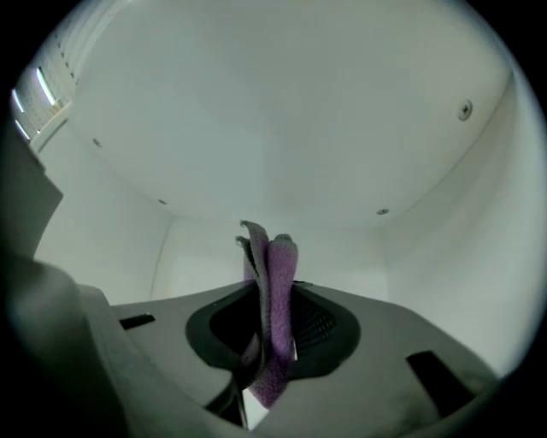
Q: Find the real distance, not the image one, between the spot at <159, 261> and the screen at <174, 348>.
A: Not visible.
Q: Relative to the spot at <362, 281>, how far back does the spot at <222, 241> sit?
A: 5.0 centimetres.
